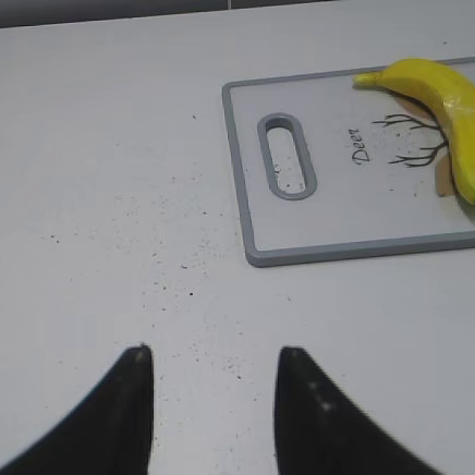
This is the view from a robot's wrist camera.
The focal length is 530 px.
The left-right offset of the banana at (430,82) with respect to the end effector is 194mm right.
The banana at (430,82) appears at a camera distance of 474mm.
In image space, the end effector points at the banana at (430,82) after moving up.
